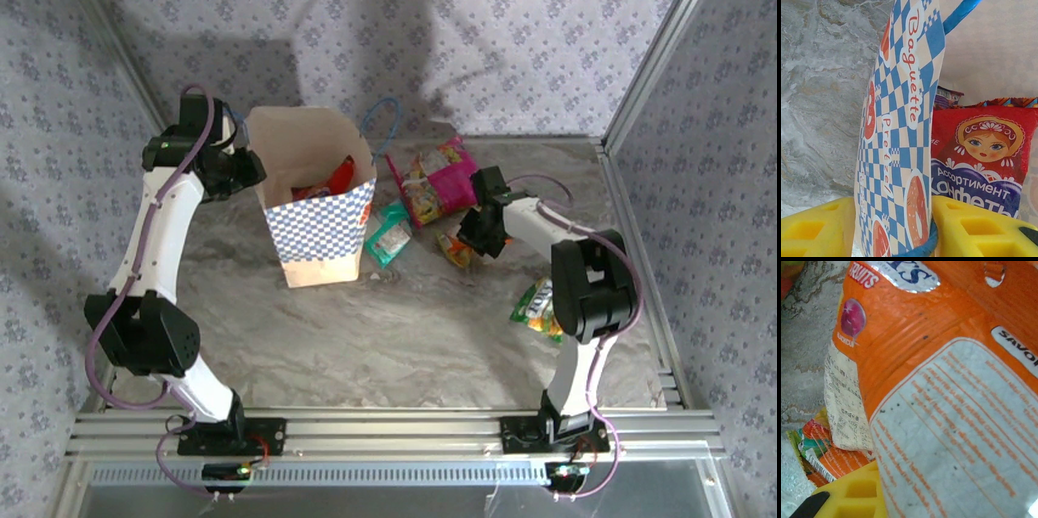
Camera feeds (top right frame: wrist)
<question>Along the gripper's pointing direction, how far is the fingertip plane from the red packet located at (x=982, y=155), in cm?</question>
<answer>11.0 centimeters</answer>
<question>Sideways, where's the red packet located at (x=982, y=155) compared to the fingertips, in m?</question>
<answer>right 0.091 meters</answer>
